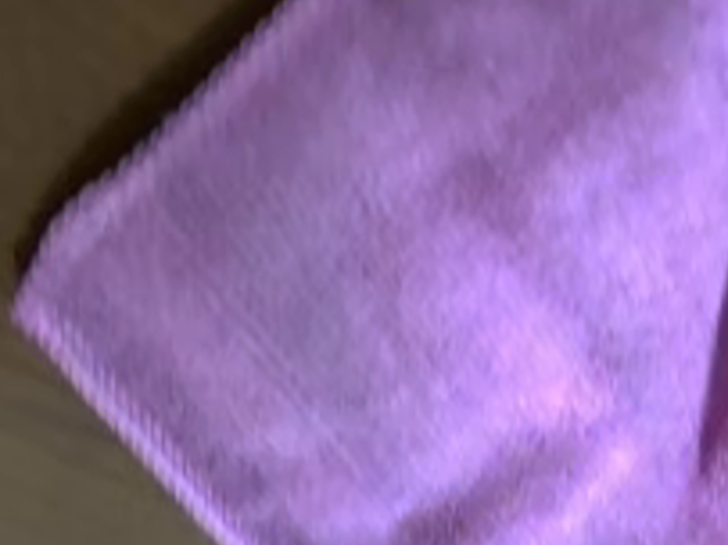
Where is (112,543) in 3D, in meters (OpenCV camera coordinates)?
(-0.040, 0.043, 0.179)

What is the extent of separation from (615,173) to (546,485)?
0.058m

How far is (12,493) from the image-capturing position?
0.546 ft

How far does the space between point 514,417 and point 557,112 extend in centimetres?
5.5

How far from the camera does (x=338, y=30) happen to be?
170 mm

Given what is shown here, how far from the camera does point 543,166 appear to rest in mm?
199

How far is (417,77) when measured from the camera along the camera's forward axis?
0.180m

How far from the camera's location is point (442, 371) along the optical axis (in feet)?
0.664

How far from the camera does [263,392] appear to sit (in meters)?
0.185

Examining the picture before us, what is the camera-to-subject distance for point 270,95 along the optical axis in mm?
167

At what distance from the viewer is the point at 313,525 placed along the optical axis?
19.9cm

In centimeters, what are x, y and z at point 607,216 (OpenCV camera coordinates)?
(4.2, -0.9, 21.1)

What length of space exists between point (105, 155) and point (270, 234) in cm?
2.9

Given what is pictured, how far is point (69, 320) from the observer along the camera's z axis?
6.38 inches

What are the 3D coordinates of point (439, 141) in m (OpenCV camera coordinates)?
(0.011, -0.020, 0.186)

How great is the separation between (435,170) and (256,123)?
0.111ft
